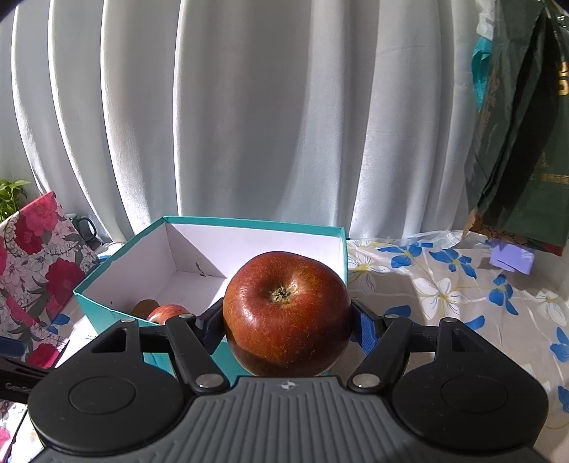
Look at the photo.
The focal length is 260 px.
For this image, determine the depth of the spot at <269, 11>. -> 31.8 centimeters.
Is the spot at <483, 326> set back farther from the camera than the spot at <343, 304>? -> Yep.
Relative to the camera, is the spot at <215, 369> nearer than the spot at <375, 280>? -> Yep.
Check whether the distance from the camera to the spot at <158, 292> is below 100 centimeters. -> Yep.
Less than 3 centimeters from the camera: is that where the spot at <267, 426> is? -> Nope.
